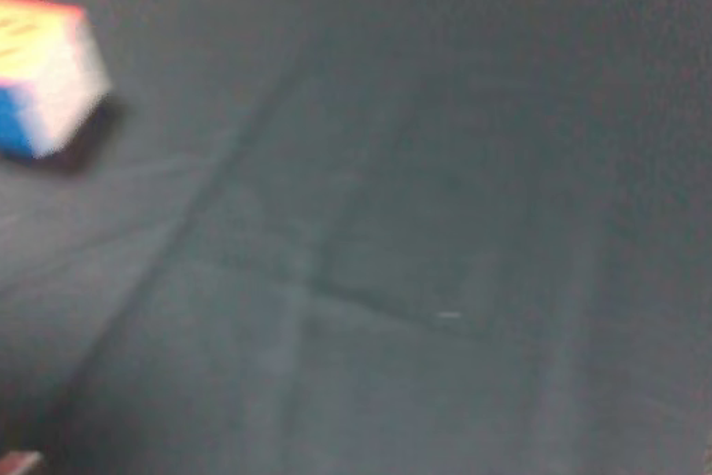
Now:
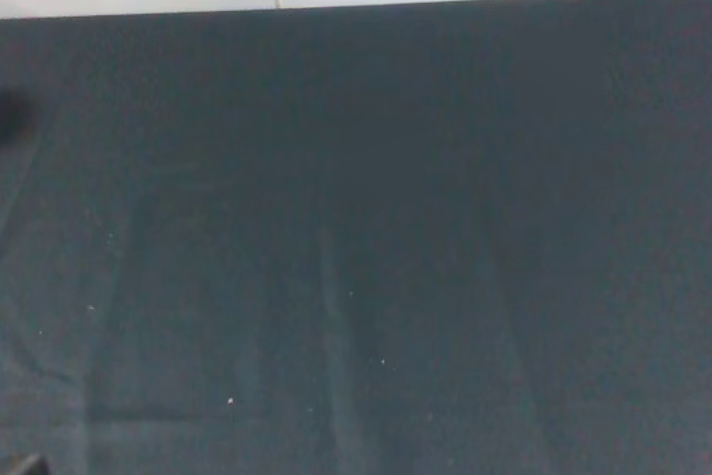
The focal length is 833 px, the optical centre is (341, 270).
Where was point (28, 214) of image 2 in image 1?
[307, 64]
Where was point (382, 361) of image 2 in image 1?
[618, 328]
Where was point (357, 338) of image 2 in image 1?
[598, 294]
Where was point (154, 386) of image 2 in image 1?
[380, 274]
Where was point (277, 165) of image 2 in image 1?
[568, 81]
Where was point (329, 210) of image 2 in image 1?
[610, 147]
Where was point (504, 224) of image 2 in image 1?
out of view
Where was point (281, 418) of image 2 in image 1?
[495, 349]
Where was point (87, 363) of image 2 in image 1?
[324, 230]
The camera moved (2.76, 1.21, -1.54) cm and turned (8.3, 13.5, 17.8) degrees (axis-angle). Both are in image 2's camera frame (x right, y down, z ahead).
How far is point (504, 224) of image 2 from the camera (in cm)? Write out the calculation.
Match in image 1: out of view, so can't triangulate
Estimated depth ≈ 50.6 cm
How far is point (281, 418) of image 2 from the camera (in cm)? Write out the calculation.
Match in image 1: (495, 349)
Lens distortion: small
With the camera's turn undone = (495, 349) rotated by (-8.3, -13.5, -17.8) degrees = (336, 448)
Parallax in x = 336 - 281 = 55 px
Pixels from centre = 336 - 341 = -5 px
Depth = (focal length × move right - pixels from centre × move ahead) / parallax = (833 × 2.76 - (-5) × (-1.54)) / 55 = (2299.08 - 7.7) / 55 = 2291.38 / 55 = 41.7 cm
